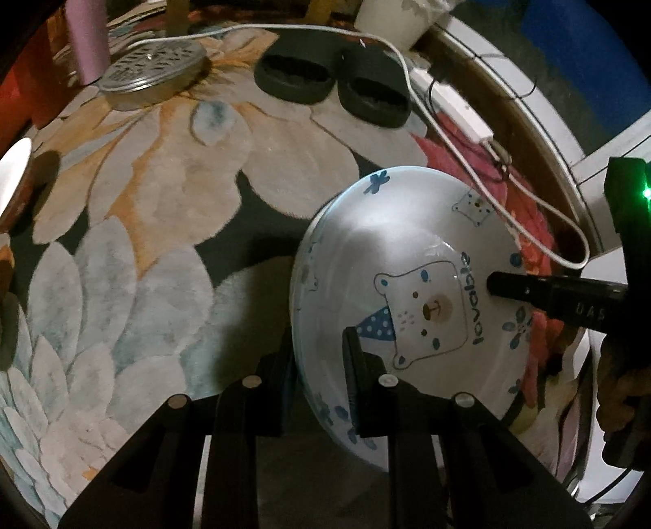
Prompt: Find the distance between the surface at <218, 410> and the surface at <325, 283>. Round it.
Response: 8 centimetres

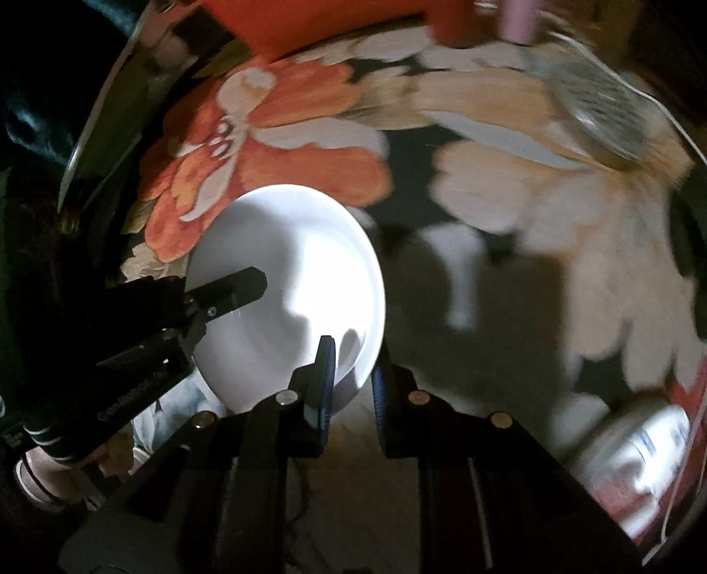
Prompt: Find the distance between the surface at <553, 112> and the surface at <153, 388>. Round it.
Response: 36 centimetres

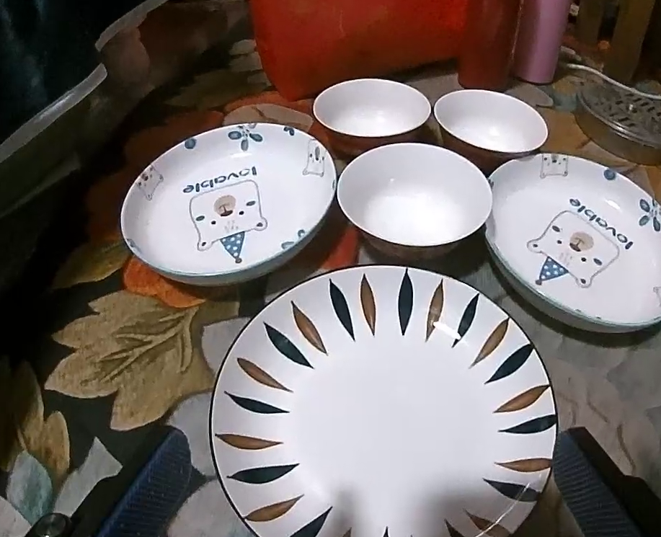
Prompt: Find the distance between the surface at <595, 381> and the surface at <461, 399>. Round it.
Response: 10 centimetres

